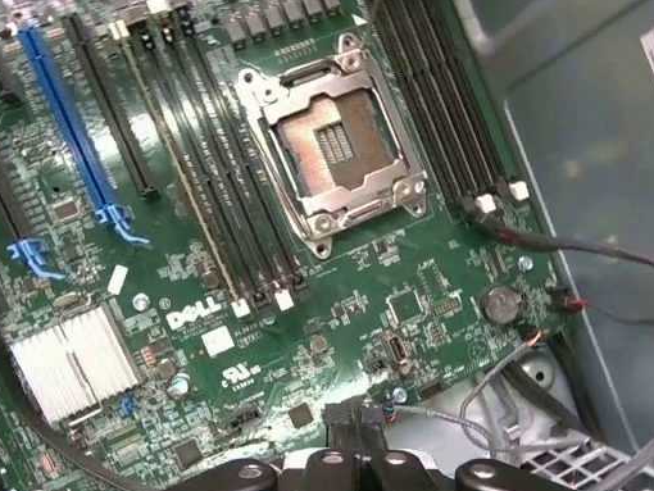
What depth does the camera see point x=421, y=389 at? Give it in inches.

10.5 inches

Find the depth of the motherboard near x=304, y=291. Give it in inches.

9.6 inches

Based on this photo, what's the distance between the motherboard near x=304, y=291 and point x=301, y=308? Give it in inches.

0.8 inches

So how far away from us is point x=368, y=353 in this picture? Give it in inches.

10.5 inches

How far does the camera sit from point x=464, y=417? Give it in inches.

11.4 inches

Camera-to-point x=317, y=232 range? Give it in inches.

10.2 inches

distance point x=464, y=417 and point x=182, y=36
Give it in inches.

10.1 inches

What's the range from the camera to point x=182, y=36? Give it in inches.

10.0 inches

